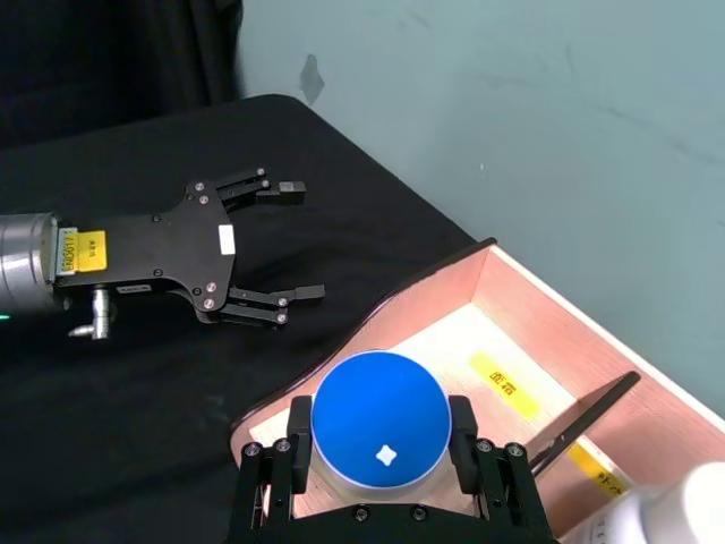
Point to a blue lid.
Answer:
[382, 423]

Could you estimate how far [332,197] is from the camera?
1.767 feet

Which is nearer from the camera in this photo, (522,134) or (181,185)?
(522,134)

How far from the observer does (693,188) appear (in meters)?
0.305

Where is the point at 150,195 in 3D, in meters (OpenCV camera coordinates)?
(-0.244, -0.090, 0.517)

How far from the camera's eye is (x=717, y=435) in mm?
204

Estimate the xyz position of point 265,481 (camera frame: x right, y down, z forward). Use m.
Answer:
(-0.028, 0.062, 0.131)

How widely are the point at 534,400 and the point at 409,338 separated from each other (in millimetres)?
84

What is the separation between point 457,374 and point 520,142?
9.49 inches

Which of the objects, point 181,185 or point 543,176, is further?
point 181,185

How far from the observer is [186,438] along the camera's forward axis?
32.1cm

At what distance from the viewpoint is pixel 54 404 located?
13.12 inches

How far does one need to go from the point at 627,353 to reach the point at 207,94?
0.830m

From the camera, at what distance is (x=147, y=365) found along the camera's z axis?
36.1cm

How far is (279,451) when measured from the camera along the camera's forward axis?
0.137 m

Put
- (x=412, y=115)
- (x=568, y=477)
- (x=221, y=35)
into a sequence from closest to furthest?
(x=568, y=477) → (x=412, y=115) → (x=221, y=35)

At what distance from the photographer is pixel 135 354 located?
368 millimetres

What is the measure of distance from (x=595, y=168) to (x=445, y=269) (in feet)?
0.614
